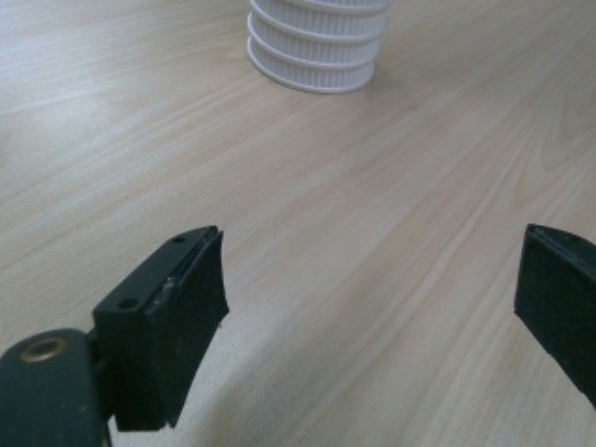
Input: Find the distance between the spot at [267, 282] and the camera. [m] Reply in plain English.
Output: Its depth is about 0.146 m.
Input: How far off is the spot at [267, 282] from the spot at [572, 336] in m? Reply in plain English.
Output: approx 0.097 m
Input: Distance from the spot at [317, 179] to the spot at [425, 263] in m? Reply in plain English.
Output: approx 0.060 m
